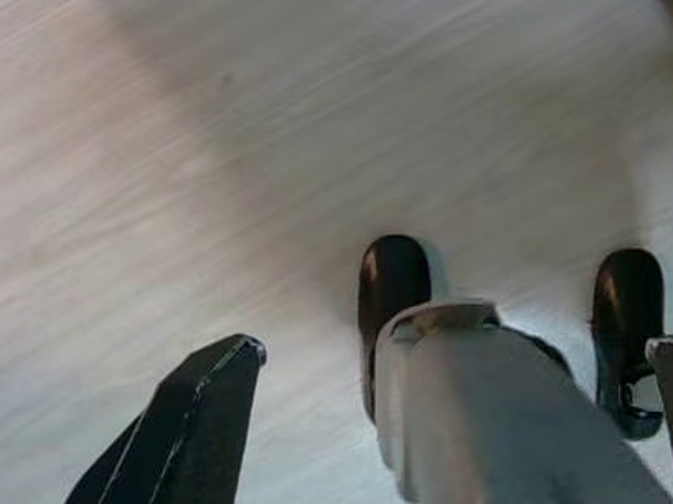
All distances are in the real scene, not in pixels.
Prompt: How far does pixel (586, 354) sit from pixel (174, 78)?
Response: Roughly 45.5 cm

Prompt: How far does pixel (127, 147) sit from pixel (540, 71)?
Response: Roughly 38.2 cm

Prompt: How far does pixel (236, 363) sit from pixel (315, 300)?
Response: Roughly 53.2 cm

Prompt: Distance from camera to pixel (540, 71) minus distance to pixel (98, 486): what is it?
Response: Roughly 53.4 cm

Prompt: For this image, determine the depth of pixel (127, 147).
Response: Roughly 62.6 cm

